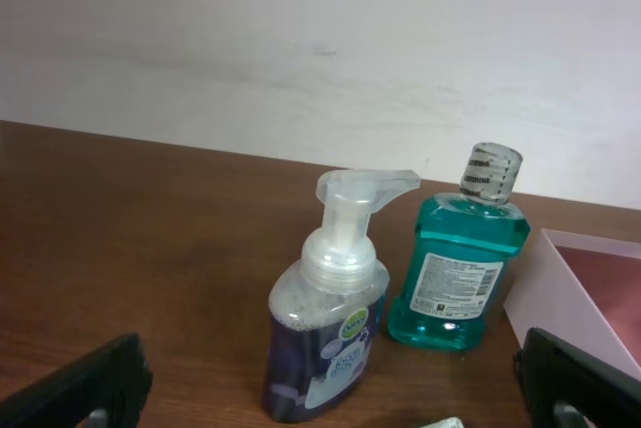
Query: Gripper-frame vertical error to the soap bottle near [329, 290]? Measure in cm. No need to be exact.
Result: down 5
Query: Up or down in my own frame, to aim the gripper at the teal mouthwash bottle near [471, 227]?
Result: down
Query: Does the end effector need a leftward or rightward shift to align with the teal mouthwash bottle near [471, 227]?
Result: right
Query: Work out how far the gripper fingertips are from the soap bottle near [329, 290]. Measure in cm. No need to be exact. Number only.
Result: 11
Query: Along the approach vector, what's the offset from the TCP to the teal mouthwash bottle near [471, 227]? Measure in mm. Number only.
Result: 156
